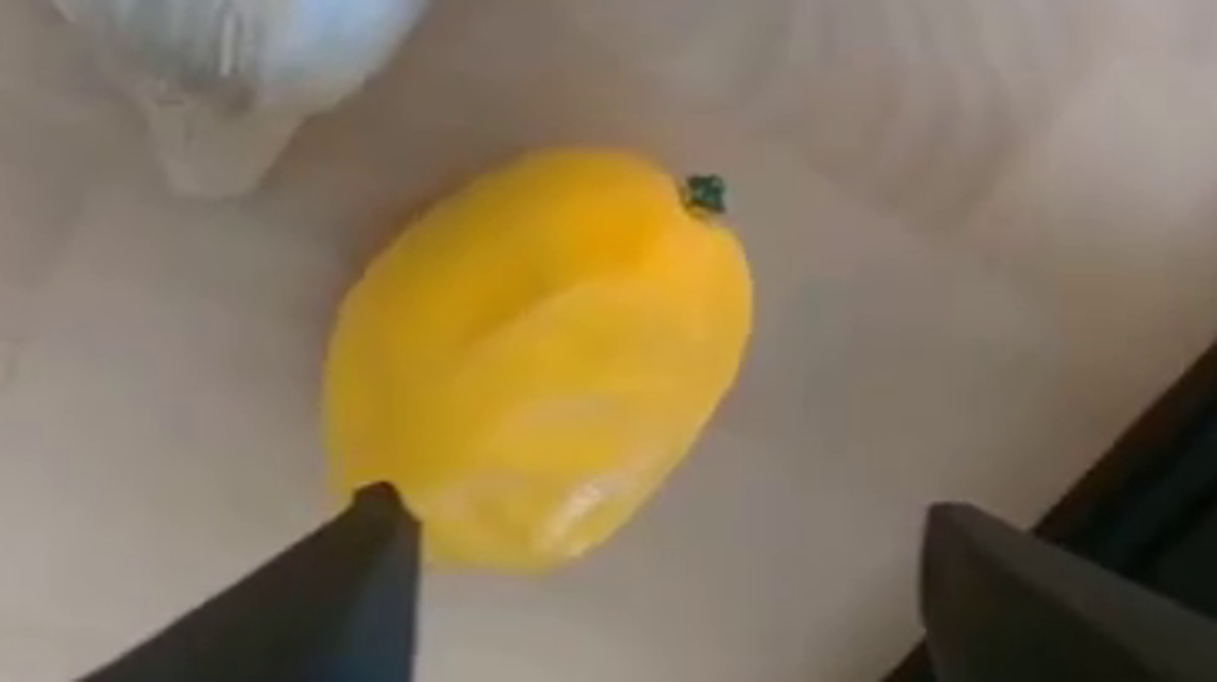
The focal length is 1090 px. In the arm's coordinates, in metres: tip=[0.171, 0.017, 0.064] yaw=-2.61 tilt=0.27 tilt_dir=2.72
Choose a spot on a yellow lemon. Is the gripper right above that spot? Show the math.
Yellow lemon: at (546, 315)
Spot straight below the gripper: (626, 359)
Error right in the image: about -0.010 m
Error up in the image: about 0.006 m
Image right, in the arm's axes = (cos(yaw), sin(yaw)) = (cos(-2.61), sin(-2.61)) = (-0.862, -0.507)
Image up, in the arm's axes = (-sin(yaw), cos(yaw)) = (0.507, -0.862)
Move = error right * image right + error up * image up = -0.010 * (-0.862, -0.507) + 0.006 * (0.507, -0.862) = (0.012, 0.000) m
Goal = tip + move = (0.171, 0.017) + (0.012, 0.000) = (0.183, 0.017) m
Length of the move = sqrt(0.012^2 + 0.000^2) = 0.012 m
Lined up (within 0.02 m)? 0.012 < 0.02, so yes
